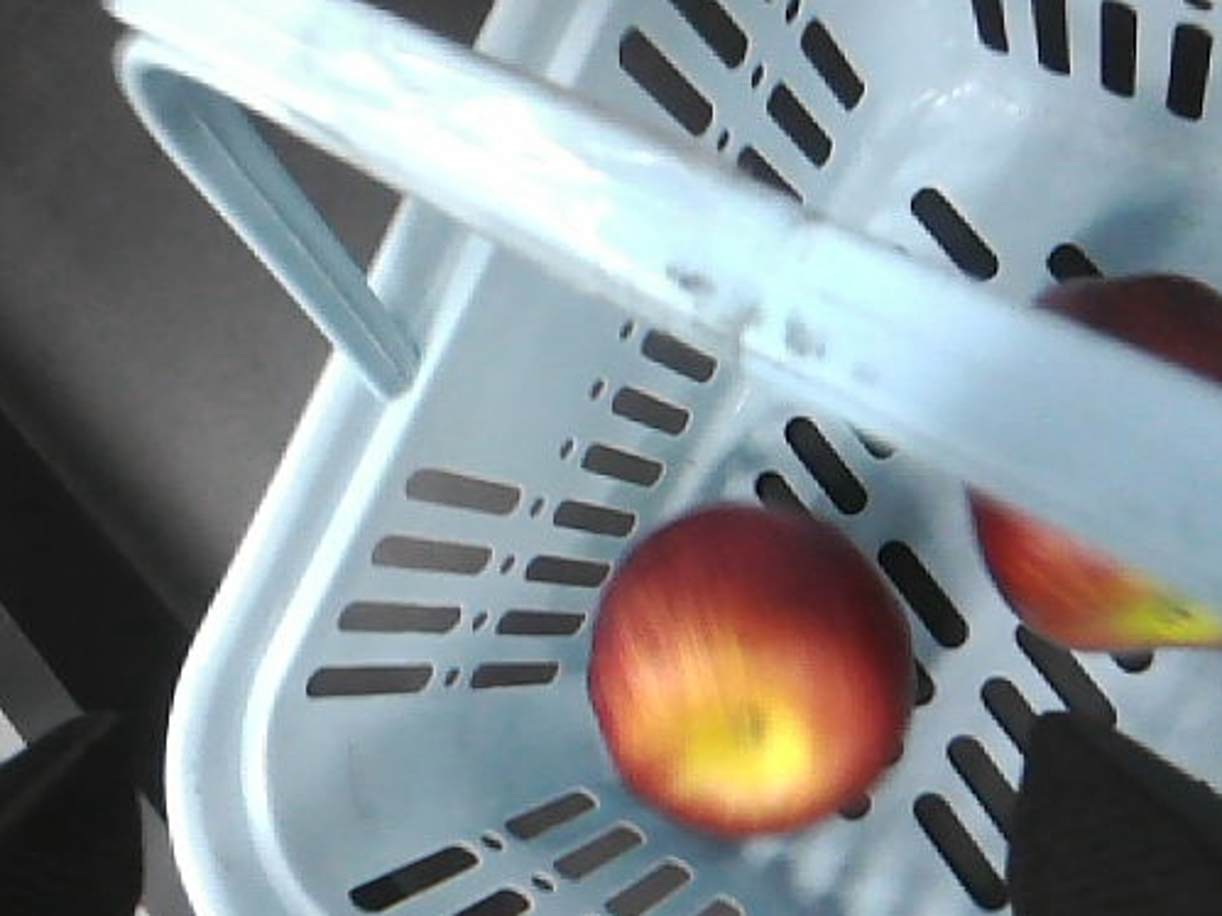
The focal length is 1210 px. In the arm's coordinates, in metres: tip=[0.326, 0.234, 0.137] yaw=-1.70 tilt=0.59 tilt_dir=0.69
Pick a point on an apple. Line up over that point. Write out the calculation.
Apple: pixel (753, 647)
Spot straight below the gripper: (925, 656)
Error right in the picture ~ -0.032 m
Error up in the picture ~ 0.003 m
Picture right, in the arm's axes = (cos(yaw), sin(yaw)) = (cos(-1.70), sin(-1.70)) = (-0.129, -0.992)
Picture up, in the arm's axes = (-sin(yaw), cos(yaw)) = (0.992, -0.129)
Move = error right * picture right + error up * picture up = -0.032 * (-0.129, -0.992) + 0.003 * (0.992, -0.129) = (0.007, 0.031) m
Target = tip + move = (0.326, 0.234) + (0.007, 0.031) = (0.333, 0.265) m
Length of the move = sqrt(0.007**2 + 0.031**2) = 0.032 m
Lined up already (within 0.02 m)? 0.032 >= 0.02, so no
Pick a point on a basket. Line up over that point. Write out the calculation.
Basket: pixel (424, 868)
Spot straight below the gripper: (925, 656)
Error right in the picture ~ -0.102 m
Error up in the picture ~ -0.051 m
Picture right, in the arm's axes = (cos(yaw), sin(yaw)) = (cos(-1.70), sin(-1.70)) = (-0.129, -0.992)
Picture up, in the arm's axes = (-sin(yaw), cos(yaw)) = (0.992, -0.129)
Move = error right * picture right + error up * picture up = -0.102 * (-0.129, -0.992) + (-0.051) * (0.992, -0.129) = (-0.037, 0.108) m
Target = tip + move = (0.326, 0.234) + (-0.037, 0.108) = (0.289, 0.342) m
Length of the move = sqrt((-0.037)**2 + 0.108**2) = 0.114 m
Lined up already (within 0.02 m)? 0.114 >= 0.02, so no
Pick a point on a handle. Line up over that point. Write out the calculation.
Handle: pixel (1203, 488)
Spot straight below the gripper: (925, 656)
Error right in the picture ~ 0.053 m
Error up in the picture ~ 0.032 m
Picture right, in the arm's axes = (cos(yaw), sin(yaw)) = (cos(-1.70), sin(-1.70)) = (-0.129, -0.992)
Picture up, in the arm's axes = (-sin(yaw), cos(yaw)) = (0.992, -0.129)
Move = error right * picture right + error up * picture up = 0.053 * (-0.129, -0.992) + 0.032 * (0.992, -0.129) = (0.025, -0.057) m
Target = tip + move = (0.326, 0.234) + (0.025, -0.057) = (0.351, 0.177) m
Length of the move = sqrt(0.025**2 + (-0.057)**2) = 0.062 m
Lined up already (within 0.02 m)? 0.062 >= 0.02, so no
